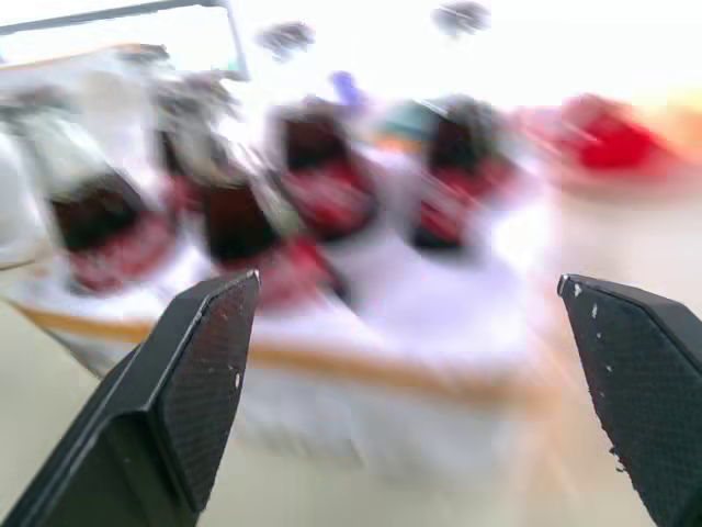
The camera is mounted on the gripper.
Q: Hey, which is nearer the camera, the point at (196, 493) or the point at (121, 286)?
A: the point at (196, 493)
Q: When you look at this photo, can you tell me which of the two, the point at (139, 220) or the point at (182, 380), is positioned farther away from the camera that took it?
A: the point at (139, 220)
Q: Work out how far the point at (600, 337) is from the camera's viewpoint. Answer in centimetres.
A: 8.7 cm
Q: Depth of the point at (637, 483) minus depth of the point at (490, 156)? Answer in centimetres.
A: -14.9 cm
